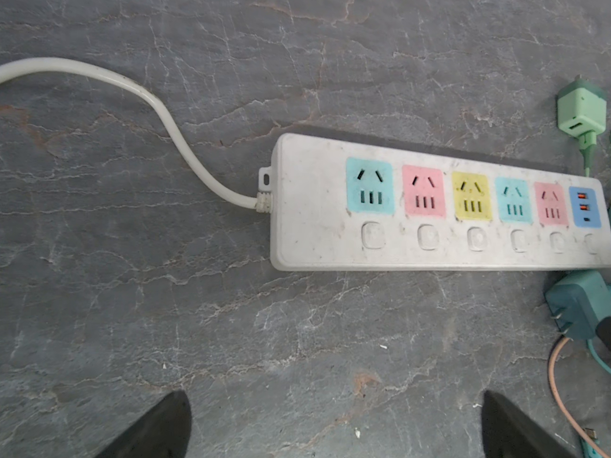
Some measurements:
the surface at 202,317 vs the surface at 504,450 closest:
The surface at 504,450.
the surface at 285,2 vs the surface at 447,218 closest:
The surface at 447,218.
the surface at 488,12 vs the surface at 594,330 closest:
The surface at 594,330.
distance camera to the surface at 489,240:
8.7 in.
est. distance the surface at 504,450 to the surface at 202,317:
6.3 in.
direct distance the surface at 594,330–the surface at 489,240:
4.1 in.
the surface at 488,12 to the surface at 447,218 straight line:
9.8 in.
